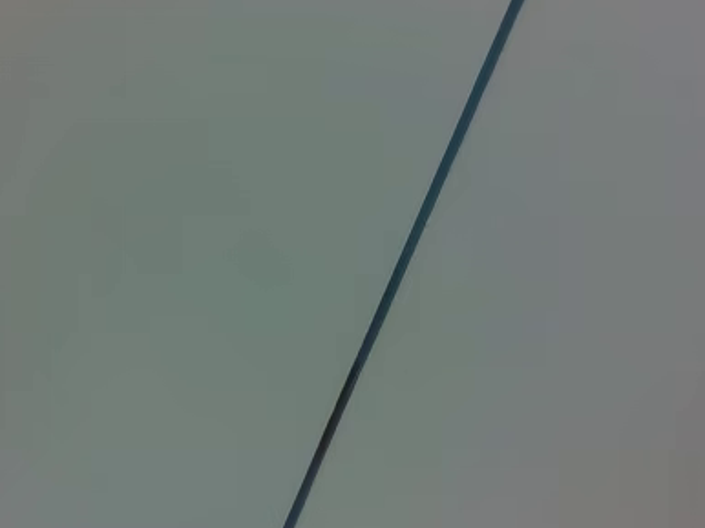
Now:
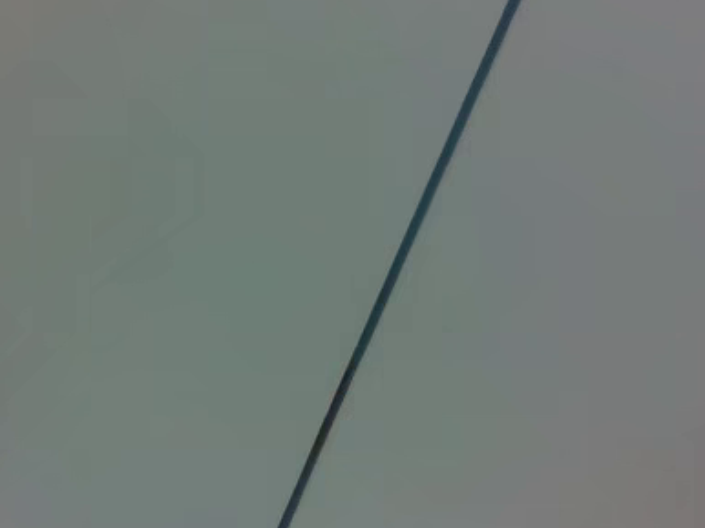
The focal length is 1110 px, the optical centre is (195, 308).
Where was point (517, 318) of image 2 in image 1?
[520, 325]
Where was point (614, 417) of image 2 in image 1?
[619, 425]
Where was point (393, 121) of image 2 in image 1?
[394, 127]
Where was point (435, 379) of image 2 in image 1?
[437, 386]
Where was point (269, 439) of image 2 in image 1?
[270, 446]
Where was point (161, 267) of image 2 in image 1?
[161, 274]
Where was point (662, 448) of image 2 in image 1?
[667, 456]
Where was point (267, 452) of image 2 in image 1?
[269, 458]
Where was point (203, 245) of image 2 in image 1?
[203, 252]
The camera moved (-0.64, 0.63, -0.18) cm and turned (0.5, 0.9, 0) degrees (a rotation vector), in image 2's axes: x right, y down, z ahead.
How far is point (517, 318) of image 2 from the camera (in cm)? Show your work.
Match in image 1: (520, 325)
Lens distortion: small
With the camera's turn undone = (520, 325) rotated by (-0.5, -0.9, 0) degrees = (501, 335)
Parallax in y = 335 - 318 = 17 px
Pixels from centre = 335 - 308 = 27 px
Depth = (focal length × move down - pixels from centre × move ahead) / parallax = (1110 × 0.63 - 27 × (-0.18)) / 17 = (699.3 - (-4.86)) / 17 = 704.16 / 17 = 41.4 cm
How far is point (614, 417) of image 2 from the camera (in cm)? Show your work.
Match in image 1: (619, 425)
Lens distortion: small
With the camera's turn undone = (619, 425) rotated by (-0.5, -0.9, 0) degrees = (600, 434)
Parallax in y = 434 - 417 = 17 px
Pixels from centre = 434 - 308 = 126 px
Depth = (focal length × move down - pixels from centre × move ahead) / parallax = (1110 × 0.63 - 126 × (-0.18)) / 17 = (699.3 - (-22.68)) / 17 = 721.98 / 17 = 42.5 cm
